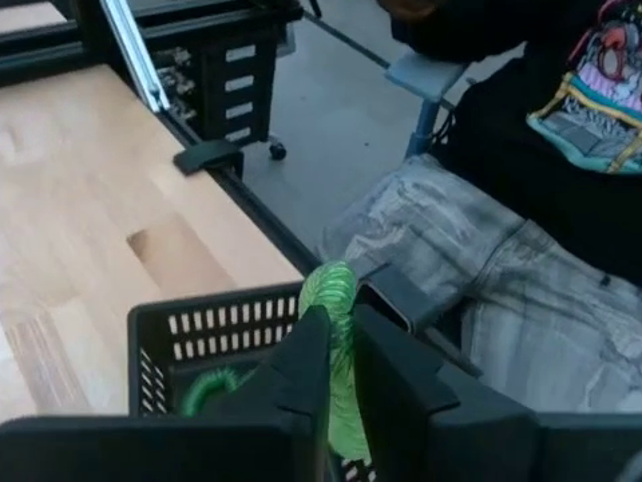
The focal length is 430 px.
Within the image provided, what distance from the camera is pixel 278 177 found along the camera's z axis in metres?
1.62

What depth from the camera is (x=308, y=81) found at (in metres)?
2.12

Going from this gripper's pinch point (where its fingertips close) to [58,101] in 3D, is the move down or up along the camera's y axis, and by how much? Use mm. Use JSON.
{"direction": "up", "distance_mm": 159}

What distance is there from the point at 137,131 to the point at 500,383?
1.644ft

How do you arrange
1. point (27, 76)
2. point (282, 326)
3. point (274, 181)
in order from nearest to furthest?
1. point (282, 326)
2. point (27, 76)
3. point (274, 181)

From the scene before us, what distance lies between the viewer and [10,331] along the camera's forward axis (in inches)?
10.11

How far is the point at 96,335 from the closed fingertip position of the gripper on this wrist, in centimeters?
21.6

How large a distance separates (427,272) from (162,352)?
1.450ft

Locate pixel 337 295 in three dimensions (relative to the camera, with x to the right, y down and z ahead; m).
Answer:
(0.004, 0.014, 0.114)

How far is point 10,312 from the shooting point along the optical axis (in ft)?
0.87

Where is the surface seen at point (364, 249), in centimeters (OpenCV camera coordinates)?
(5.9, 1.2, 60.1)

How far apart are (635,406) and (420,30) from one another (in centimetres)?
56.3

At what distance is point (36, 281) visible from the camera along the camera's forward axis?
0.925 feet

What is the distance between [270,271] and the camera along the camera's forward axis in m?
0.32

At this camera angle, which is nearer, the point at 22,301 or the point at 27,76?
the point at 22,301

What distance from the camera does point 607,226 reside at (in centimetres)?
56.4

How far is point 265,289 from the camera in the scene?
0.806 ft

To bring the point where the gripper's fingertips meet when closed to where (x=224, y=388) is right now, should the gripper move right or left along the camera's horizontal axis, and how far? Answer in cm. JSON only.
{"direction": "left", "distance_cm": 6.1}

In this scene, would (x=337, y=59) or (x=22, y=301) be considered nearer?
(x=22, y=301)

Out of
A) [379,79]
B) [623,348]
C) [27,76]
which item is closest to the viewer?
[27,76]

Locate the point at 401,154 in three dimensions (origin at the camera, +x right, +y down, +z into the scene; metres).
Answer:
(0.335, -0.359, 1.834)

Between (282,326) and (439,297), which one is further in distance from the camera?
(439,297)

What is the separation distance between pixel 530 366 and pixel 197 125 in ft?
1.77

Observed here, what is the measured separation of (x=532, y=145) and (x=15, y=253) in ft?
1.94

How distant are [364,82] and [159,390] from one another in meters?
2.17

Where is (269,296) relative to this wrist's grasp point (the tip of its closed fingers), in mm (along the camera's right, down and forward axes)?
(-33, 12, 137)

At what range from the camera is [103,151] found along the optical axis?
376 millimetres
